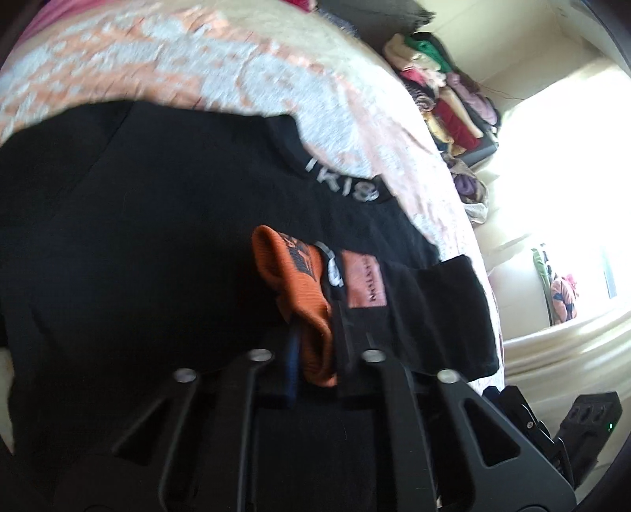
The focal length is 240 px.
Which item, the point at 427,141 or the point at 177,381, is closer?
the point at 177,381

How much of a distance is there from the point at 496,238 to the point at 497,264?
0.18 m

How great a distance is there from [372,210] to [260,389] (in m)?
0.20

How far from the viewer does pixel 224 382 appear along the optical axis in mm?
65

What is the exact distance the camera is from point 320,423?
118 millimetres

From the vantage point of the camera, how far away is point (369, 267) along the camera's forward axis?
199 millimetres

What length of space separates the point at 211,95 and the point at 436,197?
440 millimetres

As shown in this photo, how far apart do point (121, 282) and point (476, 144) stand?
2.03m

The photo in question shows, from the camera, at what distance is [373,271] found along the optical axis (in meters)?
0.20

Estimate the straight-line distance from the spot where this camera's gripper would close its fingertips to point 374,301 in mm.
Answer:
75

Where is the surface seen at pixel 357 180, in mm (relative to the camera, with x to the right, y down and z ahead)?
(41, -68, 225)

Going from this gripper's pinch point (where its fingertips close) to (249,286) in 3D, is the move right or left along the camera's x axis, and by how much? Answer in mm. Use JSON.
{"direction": "left", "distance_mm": 36}

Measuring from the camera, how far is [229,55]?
0.735 ft

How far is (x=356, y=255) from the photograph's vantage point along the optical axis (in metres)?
0.19

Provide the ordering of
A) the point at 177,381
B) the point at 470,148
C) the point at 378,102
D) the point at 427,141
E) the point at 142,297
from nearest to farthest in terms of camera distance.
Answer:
the point at 177,381 → the point at 142,297 → the point at 378,102 → the point at 427,141 → the point at 470,148

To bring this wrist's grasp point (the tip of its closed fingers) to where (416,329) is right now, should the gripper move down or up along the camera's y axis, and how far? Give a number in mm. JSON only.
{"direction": "down", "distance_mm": 38}

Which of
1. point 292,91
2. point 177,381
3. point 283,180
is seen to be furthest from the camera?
point 292,91

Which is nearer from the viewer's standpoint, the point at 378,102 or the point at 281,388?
the point at 281,388

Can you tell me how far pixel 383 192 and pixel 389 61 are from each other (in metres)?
1.63

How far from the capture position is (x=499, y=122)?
4.478 ft

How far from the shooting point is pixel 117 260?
86 mm

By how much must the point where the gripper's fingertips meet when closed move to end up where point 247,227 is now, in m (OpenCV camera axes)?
(-0.040, -0.049, 0.011)

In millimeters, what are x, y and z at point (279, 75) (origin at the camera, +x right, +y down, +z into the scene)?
(-48, -241, 268)

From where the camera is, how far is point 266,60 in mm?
268

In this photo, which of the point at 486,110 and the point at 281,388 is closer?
the point at 281,388

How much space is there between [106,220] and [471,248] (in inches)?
24.33

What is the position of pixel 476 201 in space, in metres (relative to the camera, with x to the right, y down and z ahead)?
(1.054, -0.329, 1.316)
